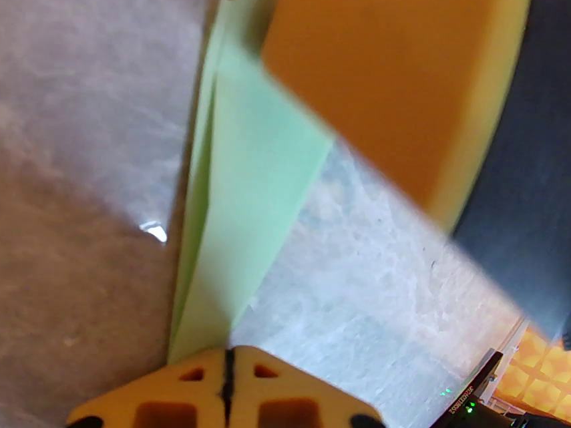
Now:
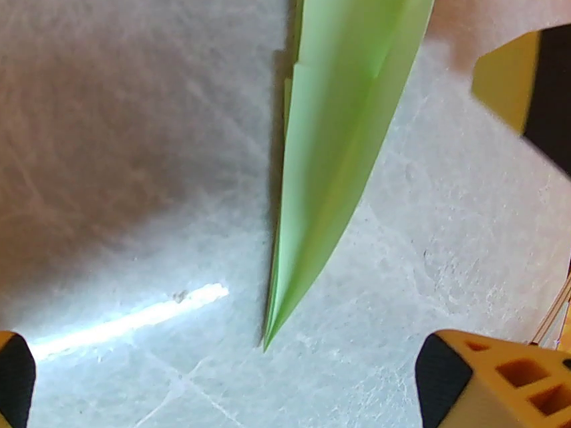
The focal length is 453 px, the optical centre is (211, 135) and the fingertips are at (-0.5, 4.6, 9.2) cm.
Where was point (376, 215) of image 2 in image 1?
[392, 216]
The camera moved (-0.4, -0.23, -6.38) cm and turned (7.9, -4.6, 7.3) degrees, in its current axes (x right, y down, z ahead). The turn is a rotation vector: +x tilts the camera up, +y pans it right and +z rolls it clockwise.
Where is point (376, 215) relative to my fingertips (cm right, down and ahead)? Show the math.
Same point in image 1: (392, 216)
Lens distortion: small
With the camera's turn undone = (392, 216) rotated by (-7.9, 4.6, -7.3) degrees = (456, 259)
Shift in x = 456 - 376 = 80 px
Pixels from centre = 456 - 211 = 245 px
Depth = (focal length × move right - pixels from centre × move ahead) / shift = (453 × (-0.4) - 245 × (-6.38)) / 80 = (-181.2 - (-1563.1)) / 80 = 1381.9 / 80 = 17.3 cm
Right of the camera ≈ 6.7 cm
Down from the camera ≈ 3.3 cm
Offset = (right, down, depth) - fingertips = (6.7, 3.3, 17.3) - (-0.5, 4.6, 9.2) = (7.2, -1.3, 8.1) cm
Between the fingers? no
